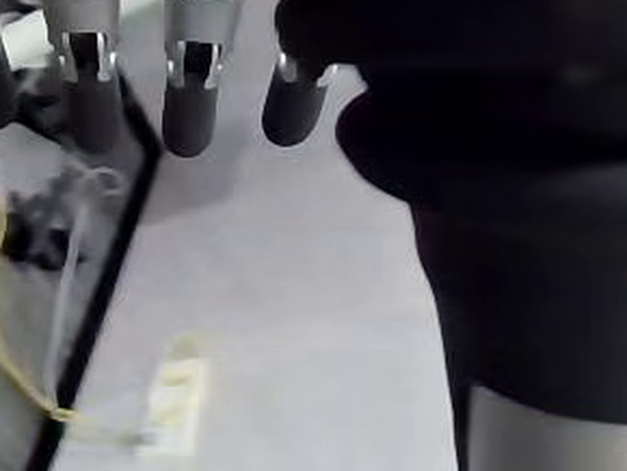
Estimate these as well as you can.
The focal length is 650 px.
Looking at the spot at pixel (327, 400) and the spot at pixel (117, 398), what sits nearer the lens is the spot at pixel (327, 400).
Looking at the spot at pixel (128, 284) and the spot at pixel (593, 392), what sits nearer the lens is the spot at pixel (593, 392).
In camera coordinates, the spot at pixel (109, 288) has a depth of one thousand eighty-eight millimetres.
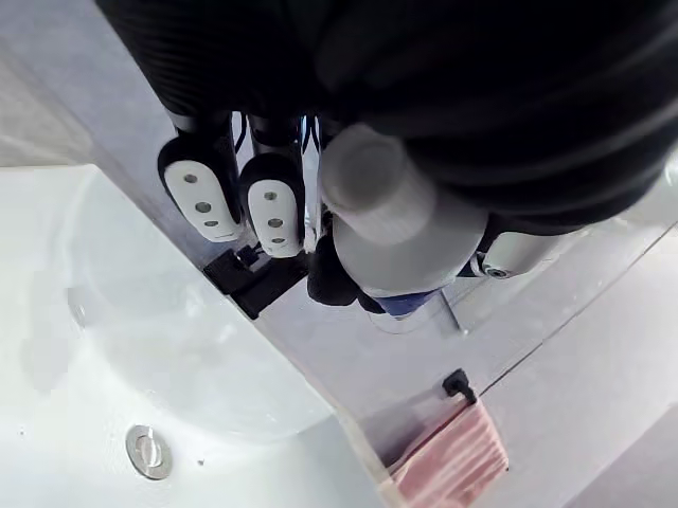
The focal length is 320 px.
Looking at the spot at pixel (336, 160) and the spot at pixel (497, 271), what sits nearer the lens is the spot at pixel (336, 160).
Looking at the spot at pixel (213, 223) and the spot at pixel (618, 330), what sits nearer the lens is the spot at pixel (213, 223).
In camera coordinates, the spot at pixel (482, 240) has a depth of eighty-nine millimetres.
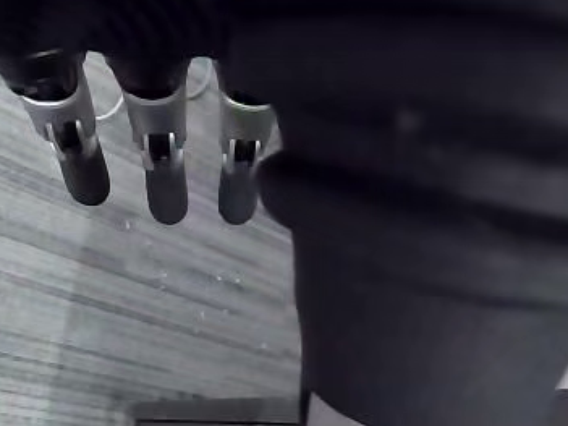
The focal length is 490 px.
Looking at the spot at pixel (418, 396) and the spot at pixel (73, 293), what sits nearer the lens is the spot at pixel (418, 396).
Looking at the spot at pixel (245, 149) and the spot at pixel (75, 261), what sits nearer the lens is the spot at pixel (245, 149).
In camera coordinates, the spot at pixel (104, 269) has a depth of six hundred forty-seven millimetres.
